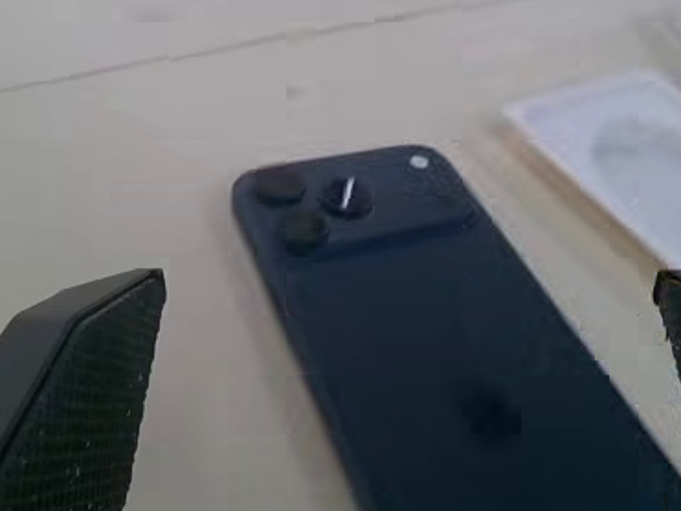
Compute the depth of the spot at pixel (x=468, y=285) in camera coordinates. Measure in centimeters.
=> Its depth is about 20.5 centimeters.
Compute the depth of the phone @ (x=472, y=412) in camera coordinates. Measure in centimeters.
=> Its depth is about 17.6 centimeters.
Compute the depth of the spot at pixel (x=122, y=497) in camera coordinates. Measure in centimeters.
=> Its depth is about 8.6 centimeters.
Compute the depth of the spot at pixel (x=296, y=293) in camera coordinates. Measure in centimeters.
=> Its depth is about 19.5 centimeters.
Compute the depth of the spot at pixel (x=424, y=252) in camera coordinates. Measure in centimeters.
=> Its depth is about 21.1 centimeters.
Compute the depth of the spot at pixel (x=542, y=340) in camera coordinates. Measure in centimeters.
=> Its depth is about 19.5 centimeters.
